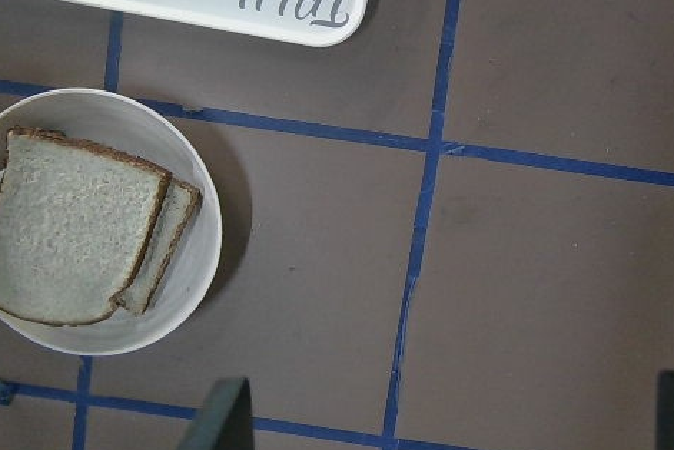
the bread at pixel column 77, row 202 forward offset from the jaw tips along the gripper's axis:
31.1 centimetres
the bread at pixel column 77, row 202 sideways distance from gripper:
left: 24.2 centimetres
